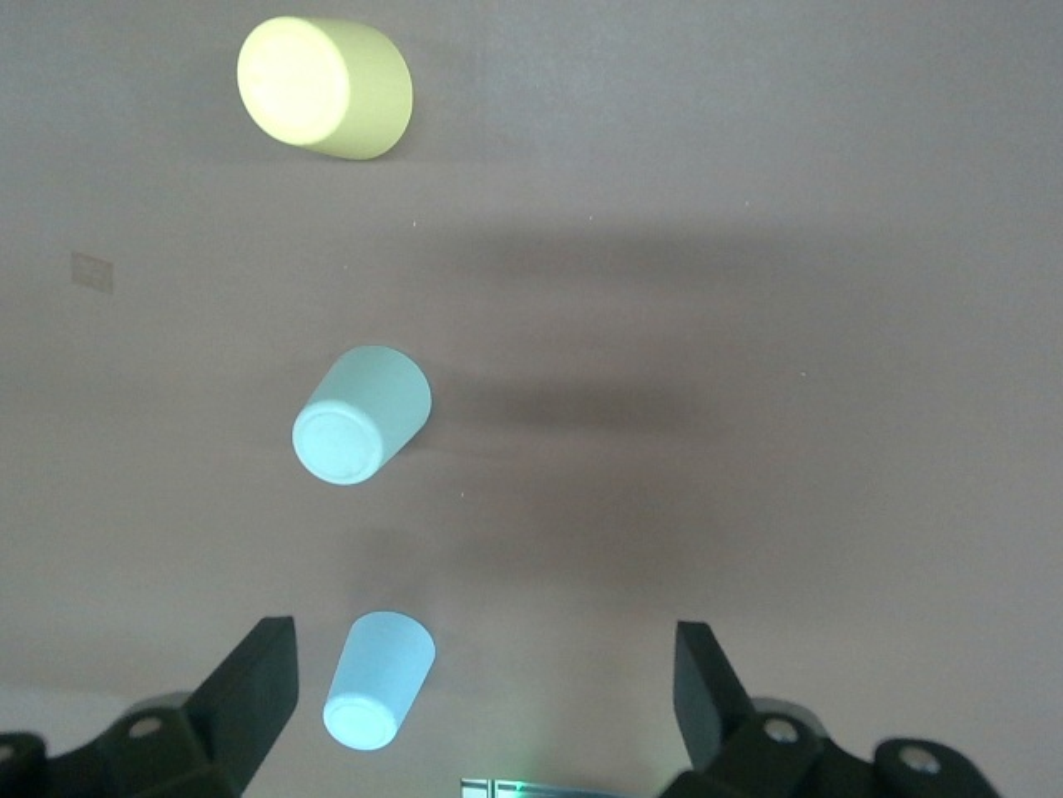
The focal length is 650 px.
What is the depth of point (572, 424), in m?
0.454
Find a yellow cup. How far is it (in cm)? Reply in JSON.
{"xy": [326, 87], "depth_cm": 30.9}
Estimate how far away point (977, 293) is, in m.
0.394
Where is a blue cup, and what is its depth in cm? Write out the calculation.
Location: (371, 403)
Edge pixels: (324, 380), (396, 451)
Span in the image = √((396 - 324)² + (451 - 380)²) = 101 px
Actual span ≈ 6.3 cm
Depth = focal length × actual span / span in the image = 650 × 6.3 / 101 = 40.5 cm
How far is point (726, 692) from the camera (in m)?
0.117
